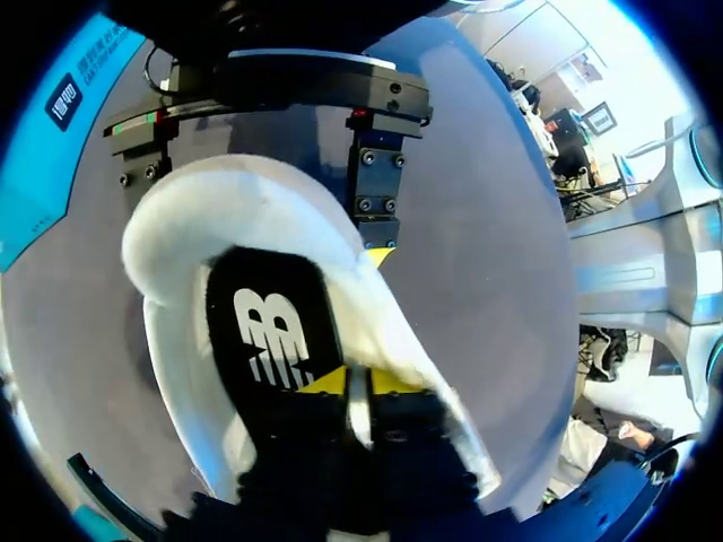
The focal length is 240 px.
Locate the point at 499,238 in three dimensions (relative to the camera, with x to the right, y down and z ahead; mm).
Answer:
(141, -38, 208)

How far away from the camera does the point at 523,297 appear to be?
21.4cm

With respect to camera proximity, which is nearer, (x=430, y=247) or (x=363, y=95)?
(x=363, y=95)

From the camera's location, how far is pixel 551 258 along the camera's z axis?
0.243 metres

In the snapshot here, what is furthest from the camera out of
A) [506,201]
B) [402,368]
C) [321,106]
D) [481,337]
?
[506,201]

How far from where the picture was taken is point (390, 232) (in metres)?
0.103

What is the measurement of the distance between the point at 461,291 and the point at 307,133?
179mm

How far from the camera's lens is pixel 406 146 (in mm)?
185

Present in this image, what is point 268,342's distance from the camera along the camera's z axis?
0.358 feet

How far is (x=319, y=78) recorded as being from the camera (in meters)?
0.054

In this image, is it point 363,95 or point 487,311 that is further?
point 487,311

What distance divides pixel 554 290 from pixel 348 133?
307 millimetres

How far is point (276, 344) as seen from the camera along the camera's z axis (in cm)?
11.0

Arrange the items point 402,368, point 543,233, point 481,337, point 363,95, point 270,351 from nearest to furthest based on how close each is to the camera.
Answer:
point 363,95, point 402,368, point 270,351, point 481,337, point 543,233

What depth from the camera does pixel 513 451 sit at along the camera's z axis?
203 millimetres

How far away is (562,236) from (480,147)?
0.194 m

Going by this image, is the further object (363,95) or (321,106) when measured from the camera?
(321,106)

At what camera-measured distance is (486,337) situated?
192 millimetres

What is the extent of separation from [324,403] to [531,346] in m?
0.256

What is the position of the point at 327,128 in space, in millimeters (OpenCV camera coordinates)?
(-26, -120, 165)

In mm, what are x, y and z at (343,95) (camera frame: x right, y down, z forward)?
(-5, -58, 60)

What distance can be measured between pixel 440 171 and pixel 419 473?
21.6 centimetres

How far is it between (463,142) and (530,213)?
0.122 meters
